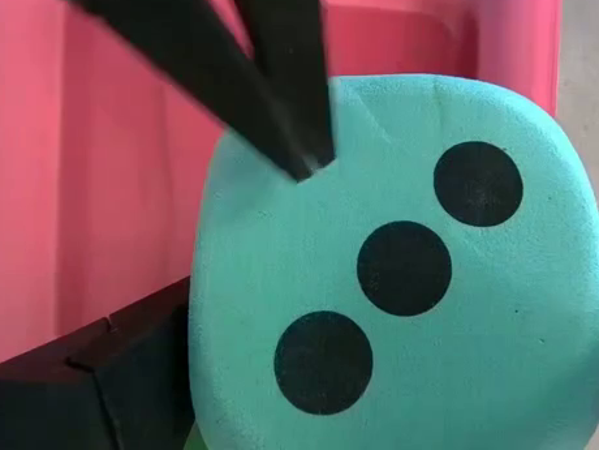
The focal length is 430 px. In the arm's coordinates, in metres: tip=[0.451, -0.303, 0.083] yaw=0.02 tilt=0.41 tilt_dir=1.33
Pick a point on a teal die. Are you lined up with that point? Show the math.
Teal die: pixel (397, 262)
Spot straight below the gripper: (397, 287)
Error right in the picture ~ -0.007 m
Error up in the picture ~ 0.009 m
Picture right, in the arm's axes = (cos(yaw), sin(yaw)) = (cos(0.02), sin(0.02)) = (1.000, 0.020)
Picture up, in the arm's axes = (-sin(yaw), cos(yaw)) = (-0.020, 1.000)
Move = error right * picture right + error up * picture up = -0.007 * (1.000, 0.020) + 0.009 * (-0.020, 1.000) = (-0.007, 0.009) m
Target = tip + move = (0.451, -0.303) + (-0.007, 0.009) = (0.444, -0.294) m
Length of the move = sqrt((-0.007)**2 + 0.009**2) = 0.011 m
Lined up (within 0.02 m)? 0.011 < 0.02, so yes
